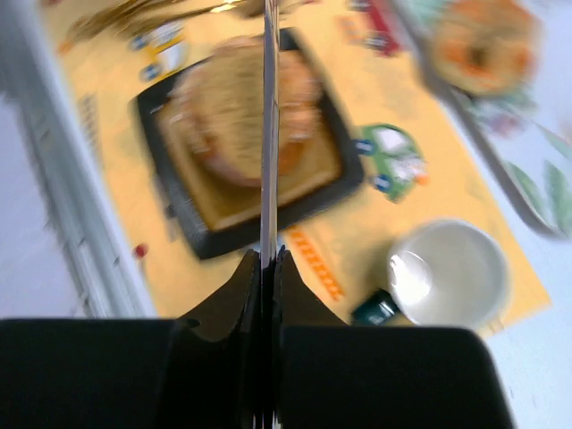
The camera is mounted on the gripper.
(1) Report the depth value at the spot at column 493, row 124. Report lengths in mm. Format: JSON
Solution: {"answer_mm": 362}
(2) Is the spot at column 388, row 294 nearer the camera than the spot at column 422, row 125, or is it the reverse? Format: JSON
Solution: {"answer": "spot at column 388, row 294"}
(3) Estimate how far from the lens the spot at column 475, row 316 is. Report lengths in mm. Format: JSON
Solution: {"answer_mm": 239}
